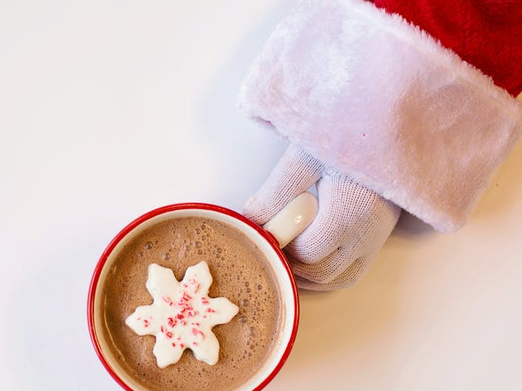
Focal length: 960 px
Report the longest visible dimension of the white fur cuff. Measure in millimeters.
approximately 127 mm

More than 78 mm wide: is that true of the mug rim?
yes

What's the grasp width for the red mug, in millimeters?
approximately 101 mm

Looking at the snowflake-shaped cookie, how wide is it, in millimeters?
approximately 51 mm

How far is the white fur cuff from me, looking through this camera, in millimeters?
approximately 458 mm

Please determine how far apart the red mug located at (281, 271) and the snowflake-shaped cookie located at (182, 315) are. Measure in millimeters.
approximately 53 mm

